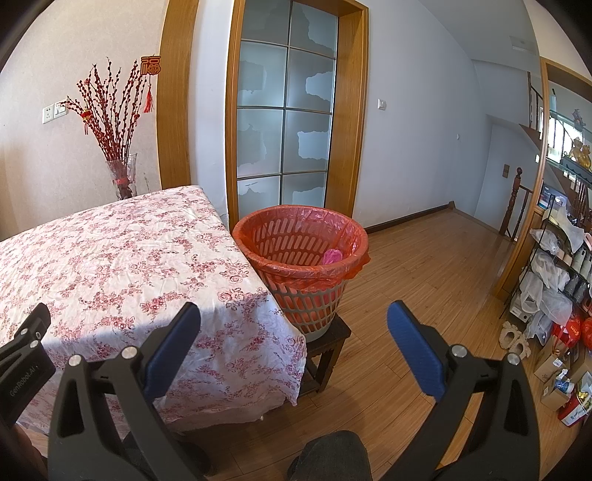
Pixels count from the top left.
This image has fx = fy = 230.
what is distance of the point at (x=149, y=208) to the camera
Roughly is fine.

0.54 m

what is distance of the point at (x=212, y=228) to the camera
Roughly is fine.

0.45 m

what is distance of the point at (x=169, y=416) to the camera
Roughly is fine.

0.33 m

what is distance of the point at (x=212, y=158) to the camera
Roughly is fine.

1.10 m

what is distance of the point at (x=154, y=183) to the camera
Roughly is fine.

0.98 m

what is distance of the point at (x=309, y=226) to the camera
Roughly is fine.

0.61 m

